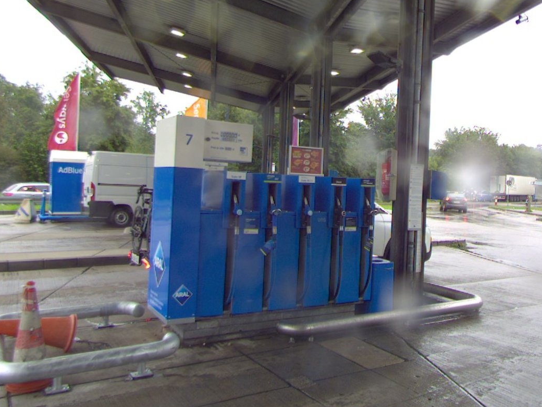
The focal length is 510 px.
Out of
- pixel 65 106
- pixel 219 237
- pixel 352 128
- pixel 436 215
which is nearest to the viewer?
pixel 219 237

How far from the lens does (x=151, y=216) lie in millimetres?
5125

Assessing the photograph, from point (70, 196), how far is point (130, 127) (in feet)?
85.7

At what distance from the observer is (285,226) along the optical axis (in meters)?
5.26

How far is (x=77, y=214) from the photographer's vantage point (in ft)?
64.2

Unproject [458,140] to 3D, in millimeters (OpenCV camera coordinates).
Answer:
(27646, -8849, 72948)

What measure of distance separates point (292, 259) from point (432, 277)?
3610mm

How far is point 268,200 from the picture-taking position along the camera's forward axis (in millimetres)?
5113

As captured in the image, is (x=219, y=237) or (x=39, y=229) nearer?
(x=219, y=237)

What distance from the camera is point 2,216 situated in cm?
2002

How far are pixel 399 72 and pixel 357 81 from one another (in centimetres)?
1315

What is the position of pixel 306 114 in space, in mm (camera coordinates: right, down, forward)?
(842, -2002, 11906)

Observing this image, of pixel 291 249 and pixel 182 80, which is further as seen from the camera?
pixel 182 80

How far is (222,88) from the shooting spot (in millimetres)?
22591

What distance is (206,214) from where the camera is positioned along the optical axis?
4.85m

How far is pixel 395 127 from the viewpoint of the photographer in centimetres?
624

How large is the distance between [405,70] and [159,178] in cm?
336

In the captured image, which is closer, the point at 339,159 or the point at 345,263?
the point at 345,263

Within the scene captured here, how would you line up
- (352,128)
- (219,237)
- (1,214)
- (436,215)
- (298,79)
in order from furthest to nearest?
(352,128), (1,214), (298,79), (436,215), (219,237)

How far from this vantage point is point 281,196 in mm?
5516

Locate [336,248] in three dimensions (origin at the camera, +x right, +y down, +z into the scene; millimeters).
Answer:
(714, 462, 5494)

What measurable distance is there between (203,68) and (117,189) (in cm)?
574

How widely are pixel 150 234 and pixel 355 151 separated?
5590 cm
